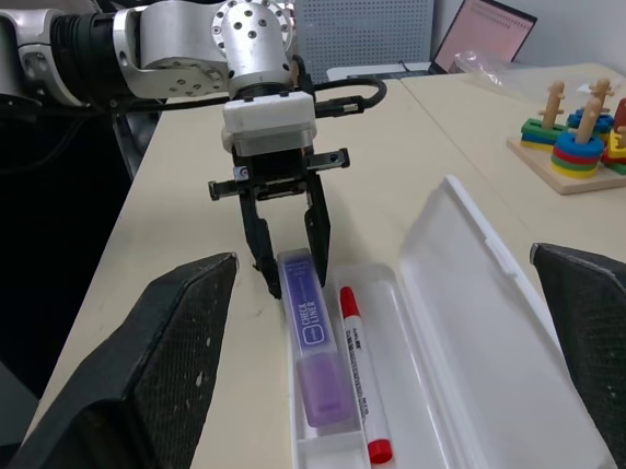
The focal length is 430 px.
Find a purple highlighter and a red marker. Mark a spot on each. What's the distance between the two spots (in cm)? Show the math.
Purple highlighter: at (326, 394), depth ~ 26.2 cm
Red marker: at (363, 372), depth ~ 29.1 cm
Offset across the image ~ 2.4 cm
Depth offset = 29.1 - 26.2 = 2.9 cm
Straight-line distance = sqrt(offset across the image**2 + depth offset**2) = sqrt(2.4**2 + 2.9**2) = 3.8 cm
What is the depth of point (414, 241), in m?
0.348
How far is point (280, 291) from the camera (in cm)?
32.7
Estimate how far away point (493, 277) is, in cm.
25.3
